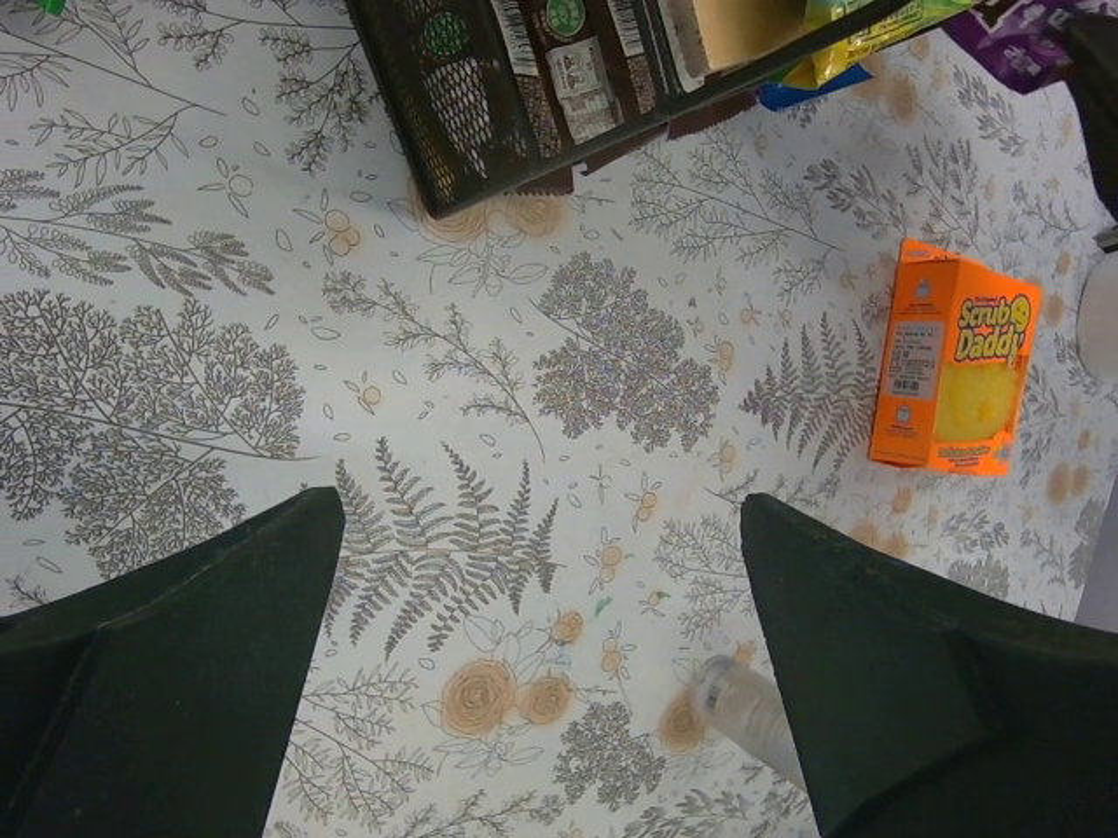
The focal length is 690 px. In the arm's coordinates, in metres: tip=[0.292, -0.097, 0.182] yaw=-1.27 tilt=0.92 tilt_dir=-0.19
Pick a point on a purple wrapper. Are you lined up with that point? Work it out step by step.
Purple wrapper: at (1010, 35)
Spot straight below the gripper: (337, 434)
Error right in the image ≈ 0.222 m
Error up in the image ≈ 0.159 m
Image right, in the arm's axes = (cos(yaw), sin(yaw)) = (cos(-1.27), sin(-1.27)) = (0.296, -0.955)
Image up, in the arm's axes = (-sin(yaw), cos(yaw)) = (0.955, 0.296)
Move = error right · image right + error up · image up = 0.222 · (0.296, -0.955) + 0.159 · (0.955, 0.296) = (0.218, -0.165) m
Target = tip + move = (0.292, -0.097) + (0.218, -0.165) = (0.510, -0.262) m
Length of the move = √(0.218² + (-0.165)²) = 0.273 m
Lined up (within 0.02 m)? 0.273 ≥ 0.02, so no
